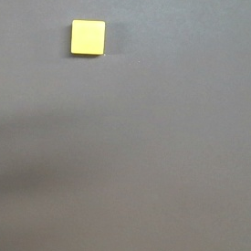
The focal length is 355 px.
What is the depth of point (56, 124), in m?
0.619
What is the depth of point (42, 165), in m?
0.635
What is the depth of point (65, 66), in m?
0.599
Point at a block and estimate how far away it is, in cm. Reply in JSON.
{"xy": [87, 38], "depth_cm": 54.4}
